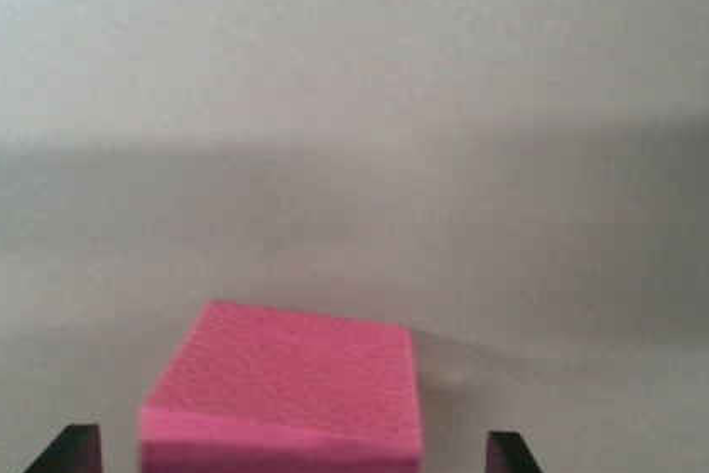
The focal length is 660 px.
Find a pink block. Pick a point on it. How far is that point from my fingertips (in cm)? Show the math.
Where the fingertips would meet: at (295, 464), depth ~ 16.4 cm
Pink block: at (281, 424), depth ~ 13.5 cm
Ahead = object depth - fingertip depth = 13.5 - 16.4 = -2.9 cm
Right of the fingertips ~ -0.1 cm
Down from the fingertips ~ -1.9 cm
Straight-line distance = sqrt(ahead**2 + right**2 + down**2) = sqrt((-2.9)**2 + (-0.1)**2 + (-1.9)**2) = 3.5 cm
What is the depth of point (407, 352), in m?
0.174
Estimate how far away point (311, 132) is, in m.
0.177
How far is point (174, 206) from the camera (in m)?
0.184
